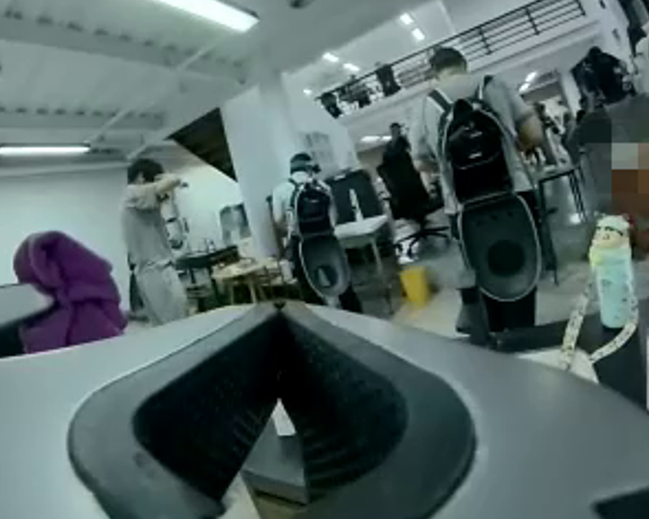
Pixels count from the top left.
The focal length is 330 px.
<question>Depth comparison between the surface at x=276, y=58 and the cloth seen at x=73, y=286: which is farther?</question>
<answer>surface at x=276, y=58</answer>
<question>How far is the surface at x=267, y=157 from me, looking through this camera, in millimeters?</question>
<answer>3772</answer>
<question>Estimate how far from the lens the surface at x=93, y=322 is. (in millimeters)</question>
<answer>223</answer>
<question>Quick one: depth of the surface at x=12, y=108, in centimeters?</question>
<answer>238.0</answer>
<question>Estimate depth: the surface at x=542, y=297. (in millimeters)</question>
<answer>2325</answer>
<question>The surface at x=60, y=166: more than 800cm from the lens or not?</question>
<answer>No.</answer>
